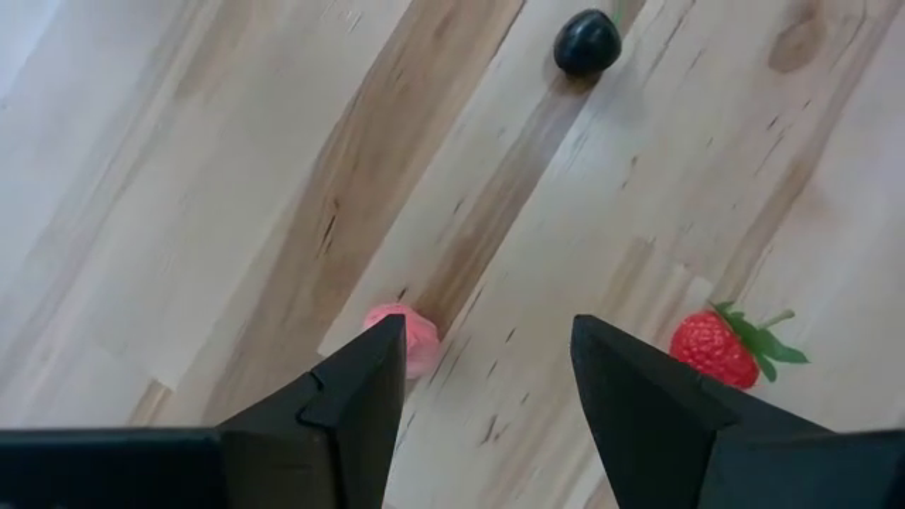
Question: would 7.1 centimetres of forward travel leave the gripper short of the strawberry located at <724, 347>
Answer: No.

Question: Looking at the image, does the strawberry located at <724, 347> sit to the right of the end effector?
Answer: Yes.

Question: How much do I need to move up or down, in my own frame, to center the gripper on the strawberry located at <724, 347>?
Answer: 3.2 centimetres down.

